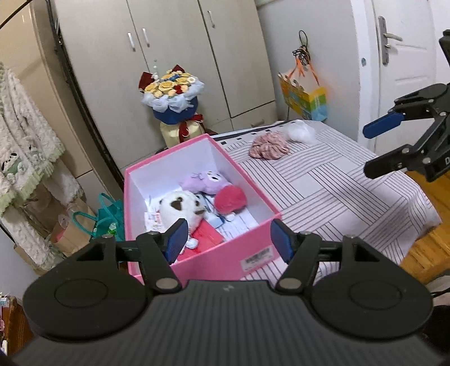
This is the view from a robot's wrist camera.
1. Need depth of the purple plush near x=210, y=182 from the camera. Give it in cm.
Approx. 42.9 cm.
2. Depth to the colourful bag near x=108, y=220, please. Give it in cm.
Approx. 96.5 cm.
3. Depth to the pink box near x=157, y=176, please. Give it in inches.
Approx. 18.4 in.
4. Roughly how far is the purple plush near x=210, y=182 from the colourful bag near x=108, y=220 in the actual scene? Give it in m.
Approx. 0.829 m.
